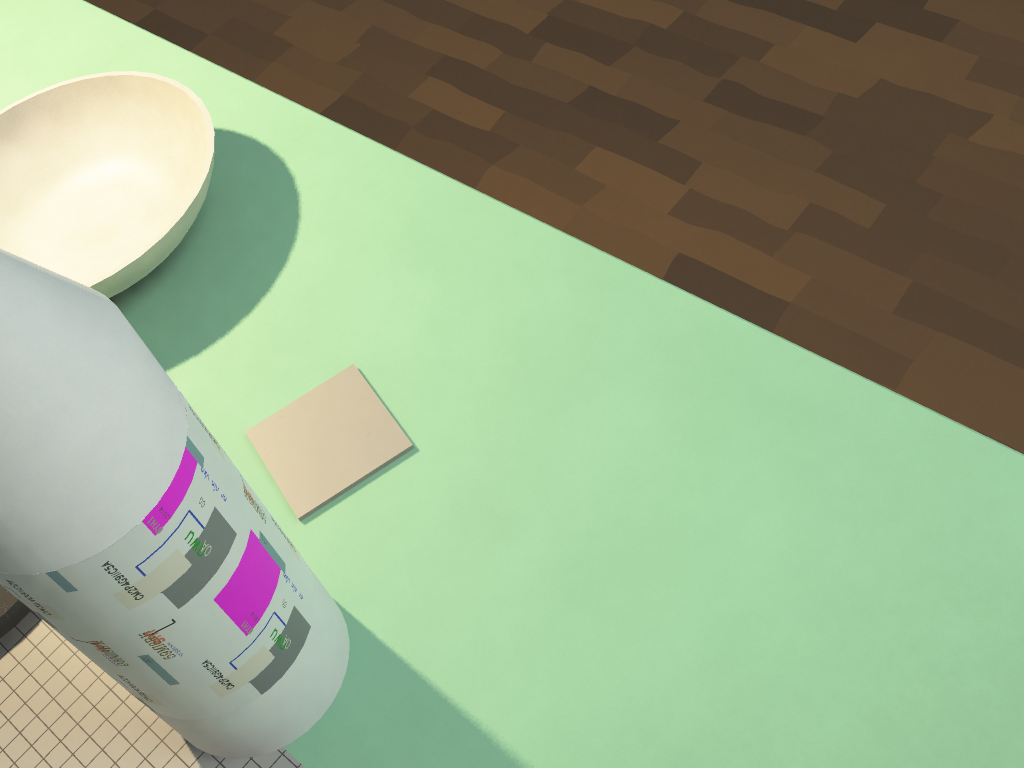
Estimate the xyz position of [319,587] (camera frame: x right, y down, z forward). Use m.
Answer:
(-0.072, 0.076, 0.458)

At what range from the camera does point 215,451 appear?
0.380m

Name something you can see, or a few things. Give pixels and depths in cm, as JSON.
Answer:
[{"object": "bowl", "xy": [103, 175], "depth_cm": 67.3}]

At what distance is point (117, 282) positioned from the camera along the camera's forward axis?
0.576 meters

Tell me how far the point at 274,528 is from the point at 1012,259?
113.2 centimetres

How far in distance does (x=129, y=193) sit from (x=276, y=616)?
33.0cm

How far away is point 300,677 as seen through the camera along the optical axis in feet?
1.442

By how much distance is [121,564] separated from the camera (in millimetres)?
348

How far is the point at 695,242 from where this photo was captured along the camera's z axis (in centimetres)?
145.5

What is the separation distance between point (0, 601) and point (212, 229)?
0.716 ft

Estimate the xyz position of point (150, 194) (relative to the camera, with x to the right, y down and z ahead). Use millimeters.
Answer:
(-193, -101, 656)

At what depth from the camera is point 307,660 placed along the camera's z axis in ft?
1.444

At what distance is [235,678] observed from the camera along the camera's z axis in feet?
1.353

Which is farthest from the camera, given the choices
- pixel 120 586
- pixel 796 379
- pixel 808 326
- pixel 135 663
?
pixel 808 326

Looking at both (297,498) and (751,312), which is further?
(751,312)

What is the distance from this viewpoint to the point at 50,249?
2.124 feet

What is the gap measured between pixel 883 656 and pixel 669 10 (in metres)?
1.430

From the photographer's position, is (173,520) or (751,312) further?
(751,312)
